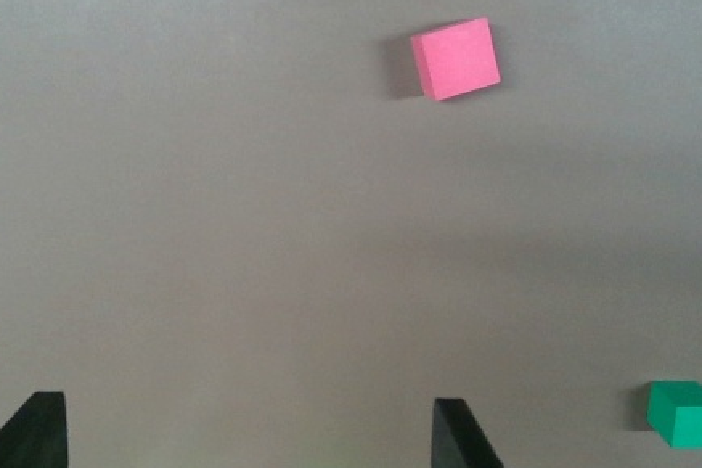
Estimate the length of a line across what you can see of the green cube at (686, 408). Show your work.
Actual size ≈ 6.8 cm
Endpoints: (686, 381), (686, 447)
Size in pixels = 447 - 381 = 66 px
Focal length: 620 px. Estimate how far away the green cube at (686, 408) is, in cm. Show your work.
Depth = focal length × actual size / size in pixels = 620 × 6.8 / 66 = 63.9 cm
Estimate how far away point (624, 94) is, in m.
0.609
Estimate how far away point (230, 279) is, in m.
0.673
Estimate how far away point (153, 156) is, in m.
0.644
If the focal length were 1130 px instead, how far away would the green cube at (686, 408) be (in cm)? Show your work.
Depth = focal length × actual size / size in pixels = 1130 × 6.8 / 66 = 116.4 cm
